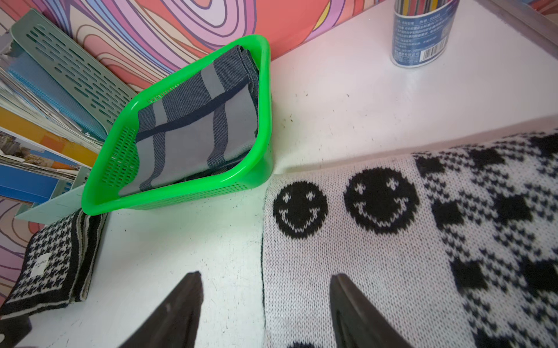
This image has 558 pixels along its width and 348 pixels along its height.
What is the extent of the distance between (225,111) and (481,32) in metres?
0.385

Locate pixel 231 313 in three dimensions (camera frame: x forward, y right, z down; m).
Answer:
(0.249, -0.049, 0.167)

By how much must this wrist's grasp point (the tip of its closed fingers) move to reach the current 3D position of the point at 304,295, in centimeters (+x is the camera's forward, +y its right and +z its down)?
(9.1, 3.2, 5.7)

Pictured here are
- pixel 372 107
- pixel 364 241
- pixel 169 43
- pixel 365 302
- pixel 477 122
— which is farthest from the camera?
pixel 169 43

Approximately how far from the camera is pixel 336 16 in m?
0.423

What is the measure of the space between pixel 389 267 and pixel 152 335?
17.8cm

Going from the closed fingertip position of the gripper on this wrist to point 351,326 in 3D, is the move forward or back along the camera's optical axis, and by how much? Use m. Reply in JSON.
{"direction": "back", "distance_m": 0.020}

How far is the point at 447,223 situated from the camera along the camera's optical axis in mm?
163

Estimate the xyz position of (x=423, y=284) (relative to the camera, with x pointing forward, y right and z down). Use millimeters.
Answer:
(156, 123, 83)

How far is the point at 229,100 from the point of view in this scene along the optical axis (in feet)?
1.122

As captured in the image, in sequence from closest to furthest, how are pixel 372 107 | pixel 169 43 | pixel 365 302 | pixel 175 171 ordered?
pixel 365 302 < pixel 372 107 < pixel 175 171 < pixel 169 43

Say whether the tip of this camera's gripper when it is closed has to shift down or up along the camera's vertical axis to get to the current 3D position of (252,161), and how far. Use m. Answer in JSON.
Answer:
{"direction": "up", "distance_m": 0.064}

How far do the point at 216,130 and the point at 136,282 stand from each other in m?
0.280

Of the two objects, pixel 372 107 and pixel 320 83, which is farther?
pixel 320 83

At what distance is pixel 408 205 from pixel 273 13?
0.432 m

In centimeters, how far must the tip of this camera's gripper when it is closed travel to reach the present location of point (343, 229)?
12.2

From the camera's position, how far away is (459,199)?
0.540 ft

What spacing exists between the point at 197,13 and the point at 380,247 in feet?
1.653

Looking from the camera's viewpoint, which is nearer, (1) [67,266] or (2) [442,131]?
(2) [442,131]

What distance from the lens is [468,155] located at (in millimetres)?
176

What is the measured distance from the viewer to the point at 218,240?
0.997 feet

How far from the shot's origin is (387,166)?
20.2 cm

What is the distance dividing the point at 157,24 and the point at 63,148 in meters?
0.299

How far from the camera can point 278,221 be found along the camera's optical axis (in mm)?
224

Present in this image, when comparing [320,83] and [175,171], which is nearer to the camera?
[175,171]

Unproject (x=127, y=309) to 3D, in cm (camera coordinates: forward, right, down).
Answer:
(31.9, -23.3, 20.8)

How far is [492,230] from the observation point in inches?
5.94
